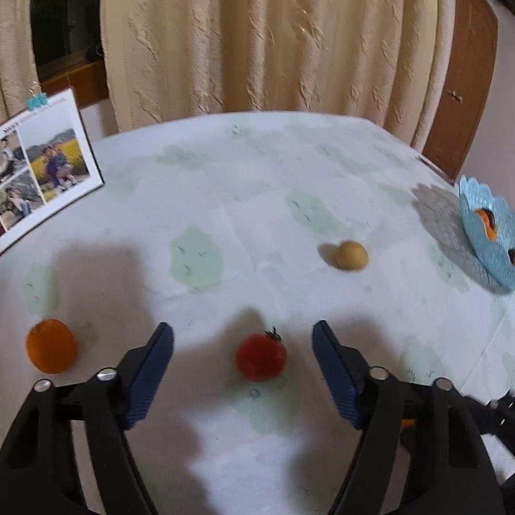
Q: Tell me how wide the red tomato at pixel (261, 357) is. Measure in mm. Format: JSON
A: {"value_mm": 30}
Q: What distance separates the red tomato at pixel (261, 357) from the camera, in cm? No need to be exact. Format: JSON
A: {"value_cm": 12}
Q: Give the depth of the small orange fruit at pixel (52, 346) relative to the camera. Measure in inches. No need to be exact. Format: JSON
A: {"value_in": 4}
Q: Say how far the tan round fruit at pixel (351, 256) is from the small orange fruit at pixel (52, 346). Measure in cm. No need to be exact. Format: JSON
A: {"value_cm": 22}
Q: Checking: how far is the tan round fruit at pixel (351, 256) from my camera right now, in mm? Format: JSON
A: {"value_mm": 177}
